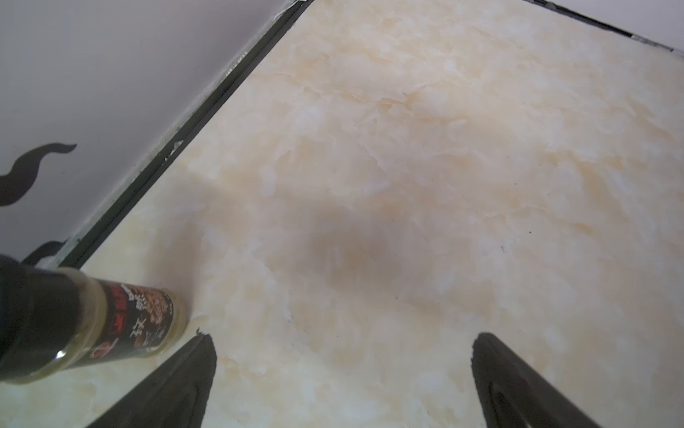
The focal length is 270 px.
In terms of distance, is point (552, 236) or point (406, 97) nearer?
point (552, 236)

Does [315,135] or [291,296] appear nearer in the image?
[291,296]

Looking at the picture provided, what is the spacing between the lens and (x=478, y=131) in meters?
0.243

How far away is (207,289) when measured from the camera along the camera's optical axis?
193 mm

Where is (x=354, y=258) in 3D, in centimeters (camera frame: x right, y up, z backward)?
(0.9, -3.0, -20.3)

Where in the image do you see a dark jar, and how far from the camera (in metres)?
(130, 323), 0.138 metres

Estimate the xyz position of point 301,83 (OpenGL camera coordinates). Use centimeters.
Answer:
(-3.8, 11.7, -25.4)

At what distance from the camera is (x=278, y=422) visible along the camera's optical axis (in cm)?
17.1

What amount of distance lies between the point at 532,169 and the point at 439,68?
123 mm

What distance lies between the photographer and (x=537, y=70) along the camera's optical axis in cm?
26.8

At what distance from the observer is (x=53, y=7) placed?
16.8 cm

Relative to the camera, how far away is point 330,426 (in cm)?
17.1

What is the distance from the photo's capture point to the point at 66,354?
0.110 m

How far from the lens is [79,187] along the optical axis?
23.7 cm

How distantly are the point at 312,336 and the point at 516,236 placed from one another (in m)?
0.167

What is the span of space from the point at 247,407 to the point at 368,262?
0.113 metres

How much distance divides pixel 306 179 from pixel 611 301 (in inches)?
9.35

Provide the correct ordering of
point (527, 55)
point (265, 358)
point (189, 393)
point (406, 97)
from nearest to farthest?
point (189, 393), point (265, 358), point (406, 97), point (527, 55)
